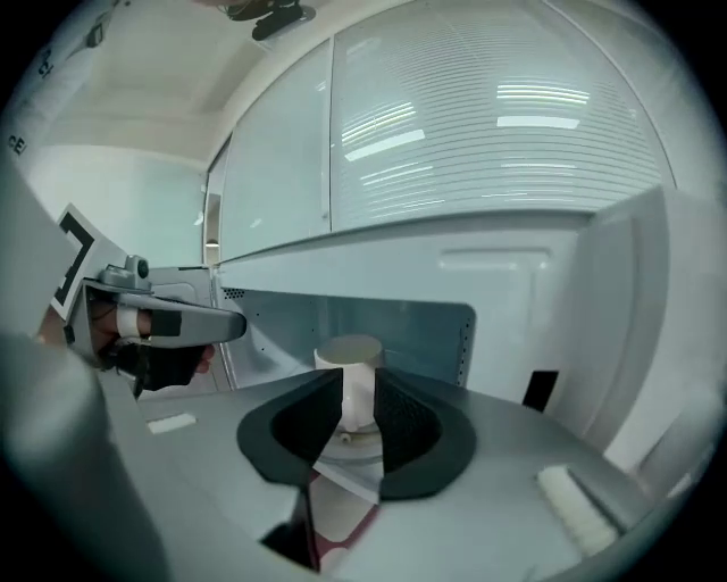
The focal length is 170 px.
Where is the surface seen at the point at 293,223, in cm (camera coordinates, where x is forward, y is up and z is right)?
(59.6, 24.2, -26.4)

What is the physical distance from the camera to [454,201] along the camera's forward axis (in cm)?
31.9

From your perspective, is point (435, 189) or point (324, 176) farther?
point (324, 176)

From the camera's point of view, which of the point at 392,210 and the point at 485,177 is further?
the point at 392,210

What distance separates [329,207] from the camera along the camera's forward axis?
48.4cm

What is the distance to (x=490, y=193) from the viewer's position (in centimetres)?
27.5

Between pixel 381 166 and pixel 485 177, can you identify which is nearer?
pixel 485 177

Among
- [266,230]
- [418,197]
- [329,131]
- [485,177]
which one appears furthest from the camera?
[266,230]

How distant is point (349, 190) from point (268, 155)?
2.163 feet

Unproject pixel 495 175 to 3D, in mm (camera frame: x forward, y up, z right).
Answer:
(261, 229, 269)

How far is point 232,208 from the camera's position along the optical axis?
1.017 meters

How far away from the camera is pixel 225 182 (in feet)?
3.697

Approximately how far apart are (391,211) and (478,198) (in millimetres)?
203

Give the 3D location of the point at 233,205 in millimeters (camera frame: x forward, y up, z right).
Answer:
(999, 601, -948)

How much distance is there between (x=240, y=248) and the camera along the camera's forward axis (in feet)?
3.077

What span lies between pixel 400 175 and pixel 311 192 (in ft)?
1.019

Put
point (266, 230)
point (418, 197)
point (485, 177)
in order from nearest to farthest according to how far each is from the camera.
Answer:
1. point (485, 177)
2. point (418, 197)
3. point (266, 230)

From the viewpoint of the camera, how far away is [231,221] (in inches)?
40.67

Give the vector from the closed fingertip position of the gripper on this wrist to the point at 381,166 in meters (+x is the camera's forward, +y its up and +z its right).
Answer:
(0.291, 0.374, 0.052)

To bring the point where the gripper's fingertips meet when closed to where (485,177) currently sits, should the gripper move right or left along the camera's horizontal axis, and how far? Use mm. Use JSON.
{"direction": "right", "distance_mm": 257}

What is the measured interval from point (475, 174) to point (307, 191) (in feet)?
1.678

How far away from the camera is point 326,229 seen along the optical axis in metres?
0.495

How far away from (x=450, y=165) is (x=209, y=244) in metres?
2.787

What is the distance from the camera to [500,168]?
0.829 ft

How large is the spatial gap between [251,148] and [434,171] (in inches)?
48.84

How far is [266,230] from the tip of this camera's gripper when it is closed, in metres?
0.827
